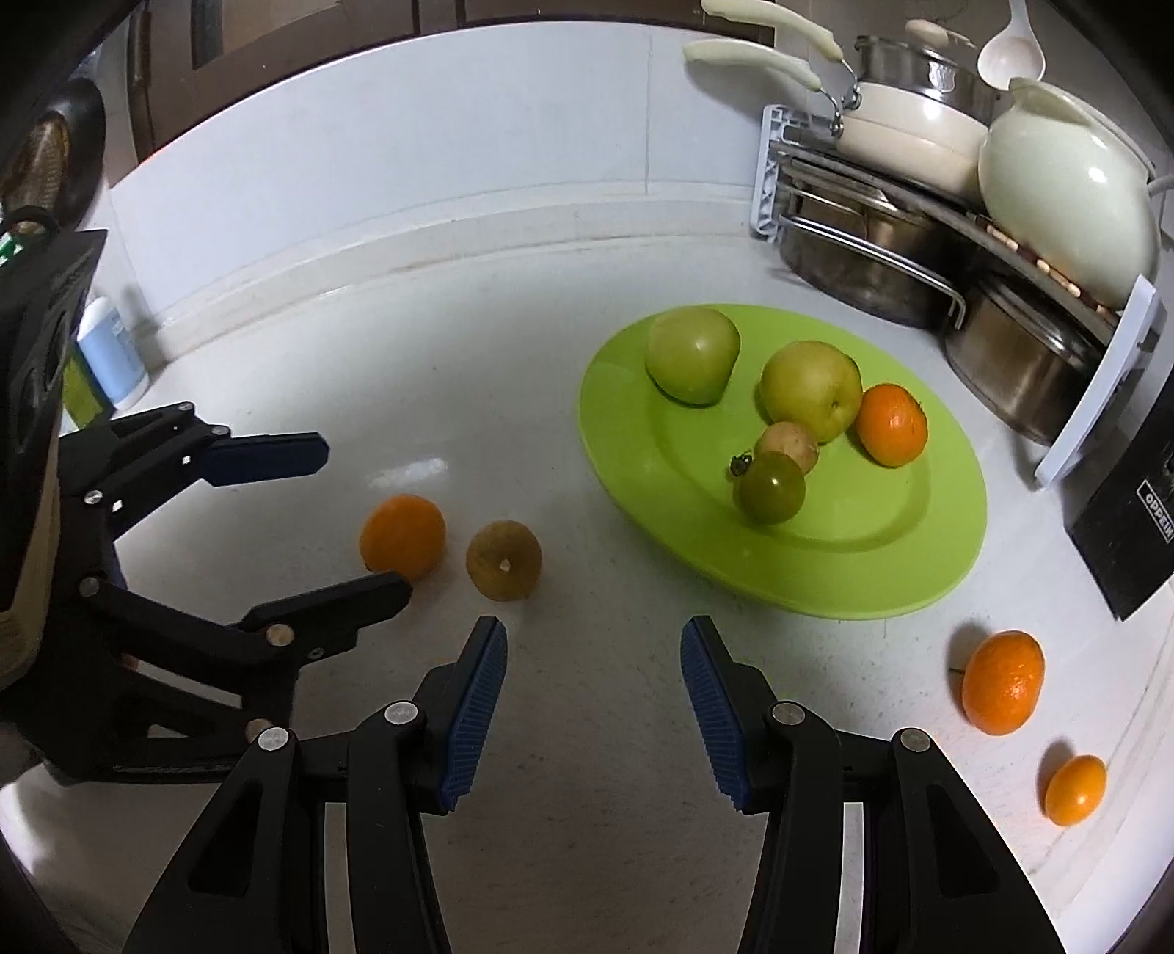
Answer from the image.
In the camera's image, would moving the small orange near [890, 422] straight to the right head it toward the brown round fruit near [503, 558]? no
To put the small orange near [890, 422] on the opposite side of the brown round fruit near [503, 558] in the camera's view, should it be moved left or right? left
